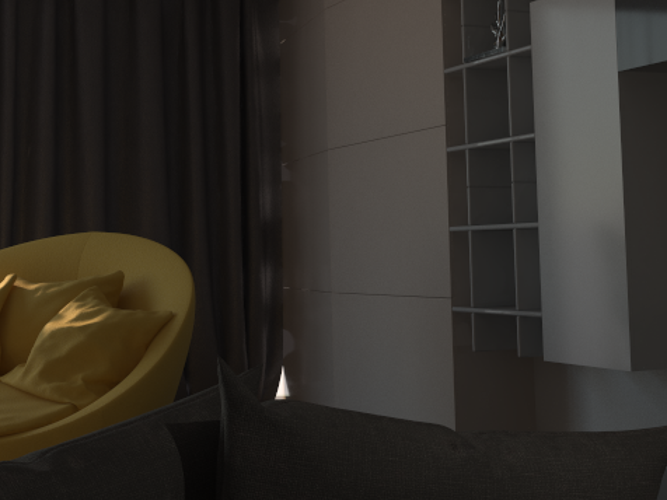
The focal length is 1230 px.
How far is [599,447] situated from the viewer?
3.85 feet

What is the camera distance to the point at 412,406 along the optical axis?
5292 millimetres

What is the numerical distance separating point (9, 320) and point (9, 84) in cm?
193

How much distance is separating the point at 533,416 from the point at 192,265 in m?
2.39

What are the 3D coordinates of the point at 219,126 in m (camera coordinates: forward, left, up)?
(6.87, 0.64, 0.69)

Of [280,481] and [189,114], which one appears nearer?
[280,481]

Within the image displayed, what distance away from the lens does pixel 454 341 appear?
4.97 m

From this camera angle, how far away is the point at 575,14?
13.6 ft

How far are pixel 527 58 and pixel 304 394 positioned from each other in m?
2.68

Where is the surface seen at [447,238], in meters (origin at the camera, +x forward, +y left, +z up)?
(4.97, -0.46, 0.05)

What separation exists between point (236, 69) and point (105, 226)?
1.14 metres

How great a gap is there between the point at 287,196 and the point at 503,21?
2.49m

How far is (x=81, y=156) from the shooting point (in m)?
6.45

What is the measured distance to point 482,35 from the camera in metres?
4.84

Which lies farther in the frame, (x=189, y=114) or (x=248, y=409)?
(x=189, y=114)

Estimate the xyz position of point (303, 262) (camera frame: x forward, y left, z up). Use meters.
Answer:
(6.58, 0.16, -0.06)

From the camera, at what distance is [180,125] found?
6.80m

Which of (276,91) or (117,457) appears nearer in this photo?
(117,457)

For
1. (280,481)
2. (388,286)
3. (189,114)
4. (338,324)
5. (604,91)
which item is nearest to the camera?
(280,481)

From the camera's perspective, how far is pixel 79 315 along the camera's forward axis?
4446 mm

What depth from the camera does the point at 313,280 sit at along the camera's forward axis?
6376mm

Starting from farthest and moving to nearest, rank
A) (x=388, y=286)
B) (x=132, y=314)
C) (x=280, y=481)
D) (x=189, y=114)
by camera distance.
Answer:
(x=189, y=114)
(x=388, y=286)
(x=132, y=314)
(x=280, y=481)

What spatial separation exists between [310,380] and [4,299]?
213cm
